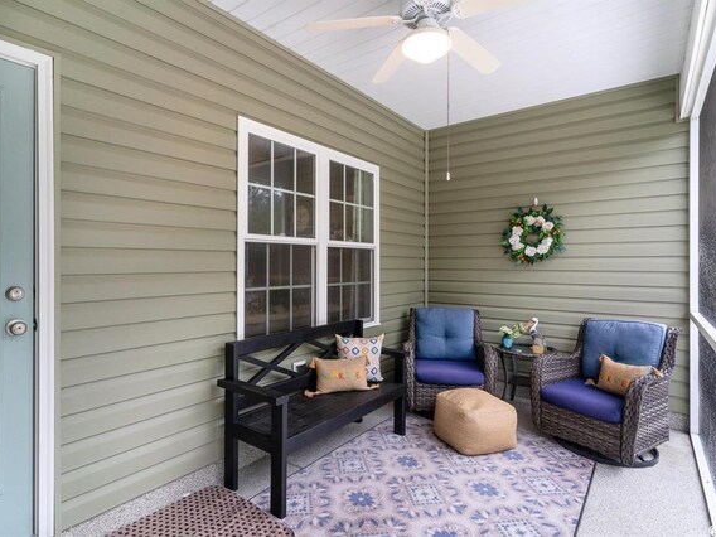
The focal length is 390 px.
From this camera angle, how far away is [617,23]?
2.63 m

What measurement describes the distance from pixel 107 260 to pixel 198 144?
2.90 feet

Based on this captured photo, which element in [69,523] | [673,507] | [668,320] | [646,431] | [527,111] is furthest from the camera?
[527,111]

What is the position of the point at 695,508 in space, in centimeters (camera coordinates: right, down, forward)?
(192, 137, 222)

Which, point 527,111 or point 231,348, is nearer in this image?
point 231,348

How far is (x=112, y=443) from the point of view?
2.03 metres

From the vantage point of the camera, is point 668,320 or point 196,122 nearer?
point 196,122

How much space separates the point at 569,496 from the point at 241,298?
2.39 meters

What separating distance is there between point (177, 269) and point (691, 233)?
3.93m

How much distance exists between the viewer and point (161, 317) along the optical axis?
2234 mm

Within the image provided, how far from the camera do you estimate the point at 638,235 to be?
3474 millimetres

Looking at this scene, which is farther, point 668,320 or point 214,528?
point 668,320

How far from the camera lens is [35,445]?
70.4 inches

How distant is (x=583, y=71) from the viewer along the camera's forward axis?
327 centimetres

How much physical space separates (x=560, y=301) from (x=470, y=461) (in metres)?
1.95

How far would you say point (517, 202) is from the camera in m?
4.10

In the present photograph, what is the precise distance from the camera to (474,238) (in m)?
4.37

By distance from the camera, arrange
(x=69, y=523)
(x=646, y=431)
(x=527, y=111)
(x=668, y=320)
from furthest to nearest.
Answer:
1. (x=527, y=111)
2. (x=668, y=320)
3. (x=646, y=431)
4. (x=69, y=523)

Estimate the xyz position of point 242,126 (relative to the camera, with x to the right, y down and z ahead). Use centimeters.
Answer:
(-78, -96, 263)

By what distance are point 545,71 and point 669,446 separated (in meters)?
3.14

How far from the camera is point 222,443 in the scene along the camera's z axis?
253cm

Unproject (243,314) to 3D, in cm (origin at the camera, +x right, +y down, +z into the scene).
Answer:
(-79, 32, 268)

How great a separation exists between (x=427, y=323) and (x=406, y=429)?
1.10 metres
